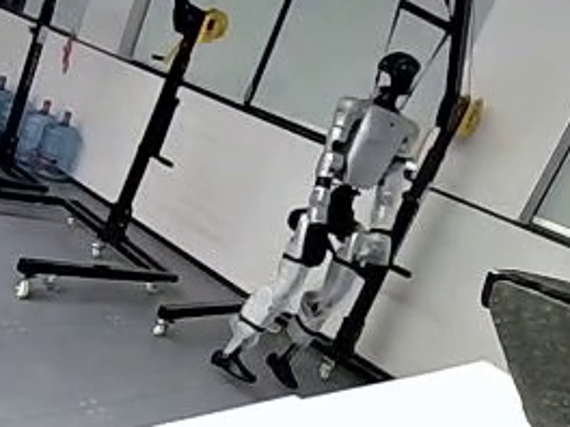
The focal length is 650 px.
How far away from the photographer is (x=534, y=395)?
3.58 inches

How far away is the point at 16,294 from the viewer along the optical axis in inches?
89.54

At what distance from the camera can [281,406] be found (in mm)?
800

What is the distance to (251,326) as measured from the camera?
2241 mm

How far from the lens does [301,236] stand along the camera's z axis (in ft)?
6.981

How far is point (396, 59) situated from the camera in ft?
6.672

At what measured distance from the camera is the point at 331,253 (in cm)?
216.3

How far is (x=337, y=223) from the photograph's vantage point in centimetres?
211.6
